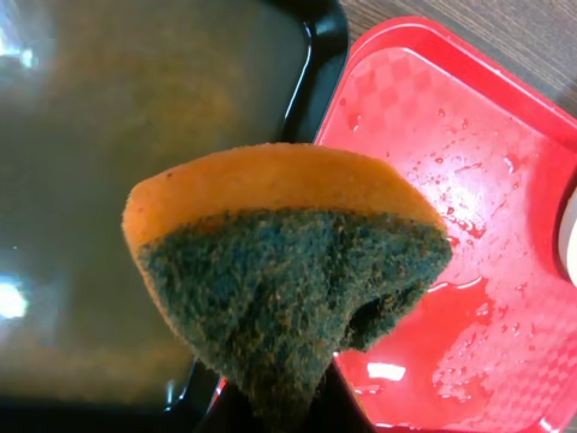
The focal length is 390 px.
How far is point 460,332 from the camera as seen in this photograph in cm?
32.8

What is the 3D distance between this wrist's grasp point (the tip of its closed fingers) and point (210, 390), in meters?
0.17

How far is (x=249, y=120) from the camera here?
21.2 centimetres

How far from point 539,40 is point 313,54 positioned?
0.553 ft

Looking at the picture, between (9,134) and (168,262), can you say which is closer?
(168,262)

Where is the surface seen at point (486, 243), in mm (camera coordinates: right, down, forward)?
(154, 21, 302)

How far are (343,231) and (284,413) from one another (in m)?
0.03

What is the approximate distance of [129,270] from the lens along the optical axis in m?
0.22

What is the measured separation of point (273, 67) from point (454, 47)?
10.7 centimetres

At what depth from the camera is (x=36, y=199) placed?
194mm

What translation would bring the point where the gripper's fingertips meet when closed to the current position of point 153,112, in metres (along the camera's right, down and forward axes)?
(-0.068, -0.086, 0.102)

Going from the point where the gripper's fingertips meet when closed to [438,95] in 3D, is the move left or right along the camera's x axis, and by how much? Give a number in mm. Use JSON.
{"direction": "right", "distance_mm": 95}

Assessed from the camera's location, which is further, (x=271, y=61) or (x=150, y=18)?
(x=271, y=61)

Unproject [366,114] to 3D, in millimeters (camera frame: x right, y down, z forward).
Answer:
(47, -61, 236)

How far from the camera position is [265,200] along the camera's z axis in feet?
0.22

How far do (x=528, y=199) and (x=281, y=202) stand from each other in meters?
0.30

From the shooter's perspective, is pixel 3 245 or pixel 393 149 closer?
pixel 3 245

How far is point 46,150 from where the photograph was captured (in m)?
0.19

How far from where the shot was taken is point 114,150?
0.647 feet

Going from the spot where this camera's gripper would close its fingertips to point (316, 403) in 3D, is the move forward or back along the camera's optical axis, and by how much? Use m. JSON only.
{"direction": "back", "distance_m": 0.033}

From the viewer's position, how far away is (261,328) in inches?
2.63

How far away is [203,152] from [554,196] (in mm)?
277

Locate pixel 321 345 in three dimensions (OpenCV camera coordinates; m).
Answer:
(0.006, 0.023, 0.068)

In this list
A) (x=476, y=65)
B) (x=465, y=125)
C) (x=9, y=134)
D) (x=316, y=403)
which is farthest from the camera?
(x=465, y=125)

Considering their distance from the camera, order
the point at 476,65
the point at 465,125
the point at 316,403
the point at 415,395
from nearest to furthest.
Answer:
the point at 316,403 < the point at 476,65 < the point at 465,125 < the point at 415,395

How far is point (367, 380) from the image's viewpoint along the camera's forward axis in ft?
1.02
